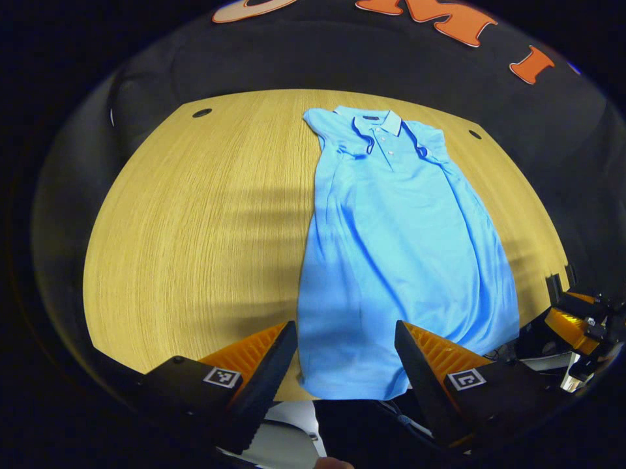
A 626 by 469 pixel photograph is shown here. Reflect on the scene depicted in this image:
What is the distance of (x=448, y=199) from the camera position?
303 mm

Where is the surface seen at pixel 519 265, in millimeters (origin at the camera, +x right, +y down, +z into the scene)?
(382, 66, 242)

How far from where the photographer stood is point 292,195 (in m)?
0.293

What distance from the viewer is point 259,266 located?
0.792 feet

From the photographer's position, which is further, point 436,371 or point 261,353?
point 261,353

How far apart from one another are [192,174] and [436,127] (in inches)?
24.47

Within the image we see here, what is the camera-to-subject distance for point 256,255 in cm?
24.8

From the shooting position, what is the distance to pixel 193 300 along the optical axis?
215 mm

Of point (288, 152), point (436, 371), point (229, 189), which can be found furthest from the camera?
point (288, 152)

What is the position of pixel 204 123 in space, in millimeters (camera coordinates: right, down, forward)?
(-283, -307, 395)

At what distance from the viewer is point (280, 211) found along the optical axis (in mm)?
279

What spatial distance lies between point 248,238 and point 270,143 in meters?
0.218

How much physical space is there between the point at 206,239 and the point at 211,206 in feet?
0.189

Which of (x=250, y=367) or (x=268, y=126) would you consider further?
(x=268, y=126)

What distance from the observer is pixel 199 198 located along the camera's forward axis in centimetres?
28.4

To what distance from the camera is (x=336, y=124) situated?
1.244 ft

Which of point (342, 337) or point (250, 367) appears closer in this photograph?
point (250, 367)

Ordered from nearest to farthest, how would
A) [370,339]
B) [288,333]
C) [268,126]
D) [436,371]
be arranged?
[436,371], [288,333], [370,339], [268,126]

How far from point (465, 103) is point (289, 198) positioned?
2.579 feet

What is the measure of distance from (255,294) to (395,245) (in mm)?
185

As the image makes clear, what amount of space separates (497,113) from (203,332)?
3.702ft

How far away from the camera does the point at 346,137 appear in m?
0.351

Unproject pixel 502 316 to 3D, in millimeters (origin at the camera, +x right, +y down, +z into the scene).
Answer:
(277, 142, 191)
